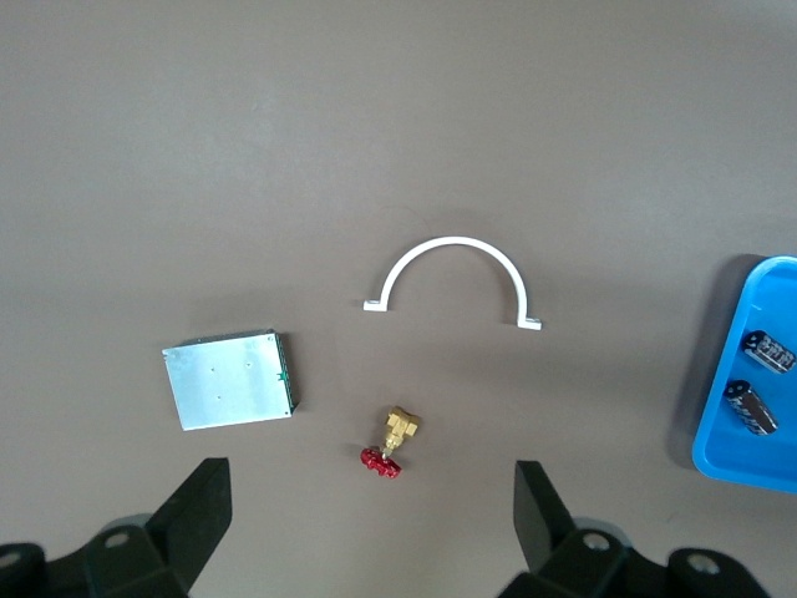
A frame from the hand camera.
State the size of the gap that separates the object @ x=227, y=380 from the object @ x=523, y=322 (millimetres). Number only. 100
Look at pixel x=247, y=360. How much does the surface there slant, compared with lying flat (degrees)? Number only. 0
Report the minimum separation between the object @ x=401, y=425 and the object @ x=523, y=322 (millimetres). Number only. 117
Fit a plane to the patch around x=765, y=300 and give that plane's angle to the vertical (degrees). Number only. 89
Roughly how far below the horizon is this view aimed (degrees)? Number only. 80
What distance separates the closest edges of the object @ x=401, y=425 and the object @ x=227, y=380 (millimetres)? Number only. 108
